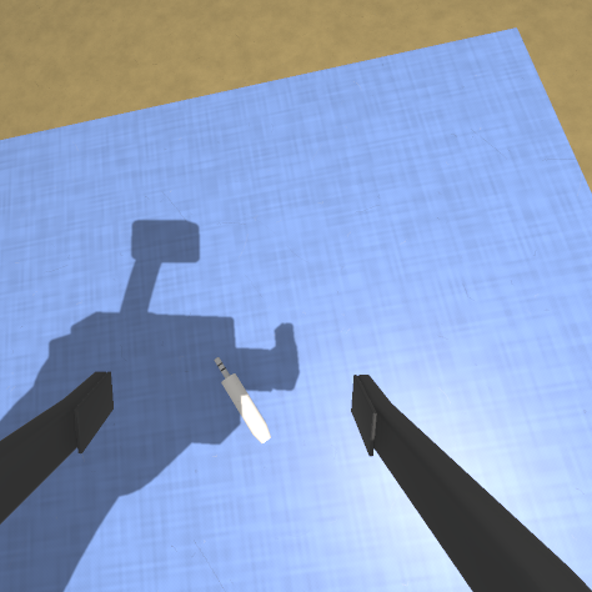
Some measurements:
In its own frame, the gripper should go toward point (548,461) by 0.17 m right and 0.07 m down.
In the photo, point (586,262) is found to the right of the gripper.
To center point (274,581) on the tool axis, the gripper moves 0.02 m right and 0.13 m down.
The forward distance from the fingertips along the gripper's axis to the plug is 0.07 m.
